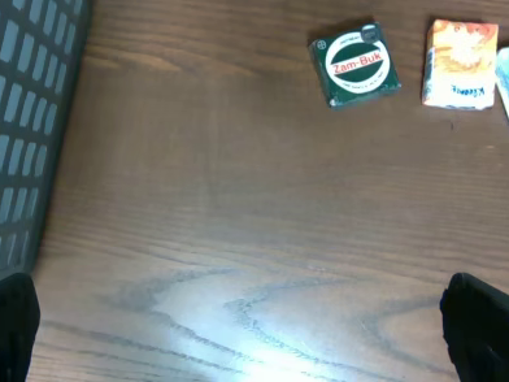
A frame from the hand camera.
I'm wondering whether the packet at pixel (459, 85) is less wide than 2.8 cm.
Nope.

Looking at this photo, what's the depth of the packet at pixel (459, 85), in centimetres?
I'd estimate 36.2 cm.

